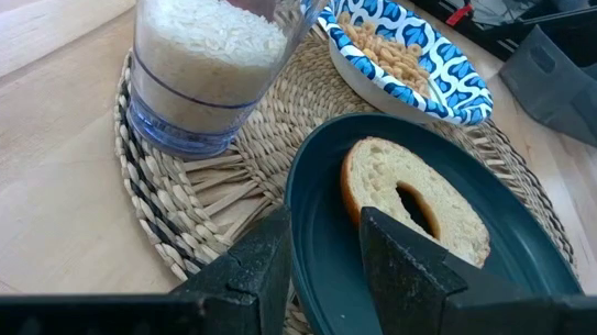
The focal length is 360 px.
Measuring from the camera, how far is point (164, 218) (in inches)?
6.44

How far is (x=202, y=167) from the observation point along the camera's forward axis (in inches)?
7.58

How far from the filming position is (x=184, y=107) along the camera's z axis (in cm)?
15.9

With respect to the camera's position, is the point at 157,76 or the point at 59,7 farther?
the point at 59,7

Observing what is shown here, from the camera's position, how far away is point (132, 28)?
243 mm

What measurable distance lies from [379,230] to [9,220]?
145 millimetres

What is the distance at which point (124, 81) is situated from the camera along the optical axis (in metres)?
0.206

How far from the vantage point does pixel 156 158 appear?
18.1 cm

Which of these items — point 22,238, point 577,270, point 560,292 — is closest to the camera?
point 22,238

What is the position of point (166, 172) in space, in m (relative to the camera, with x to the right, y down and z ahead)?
(-0.067, 0.003, 0.179)

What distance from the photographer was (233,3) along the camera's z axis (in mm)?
137

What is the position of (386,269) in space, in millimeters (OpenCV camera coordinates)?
(20, 23, 83)

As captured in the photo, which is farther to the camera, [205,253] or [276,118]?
[276,118]

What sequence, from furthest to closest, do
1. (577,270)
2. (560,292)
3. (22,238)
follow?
(577,270), (560,292), (22,238)

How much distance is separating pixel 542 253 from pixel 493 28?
49.4 centimetres

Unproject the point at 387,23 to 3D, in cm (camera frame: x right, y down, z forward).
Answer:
(9.4, -15.3, 37.5)

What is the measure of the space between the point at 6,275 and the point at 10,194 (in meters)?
0.035

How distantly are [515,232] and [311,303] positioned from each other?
0.590ft

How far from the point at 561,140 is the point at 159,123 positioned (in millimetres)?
544

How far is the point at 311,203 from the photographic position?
18.9cm

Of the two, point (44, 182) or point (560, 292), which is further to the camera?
point (560, 292)

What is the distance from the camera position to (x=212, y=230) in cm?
17.1

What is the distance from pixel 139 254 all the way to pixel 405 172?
15.8 centimetres
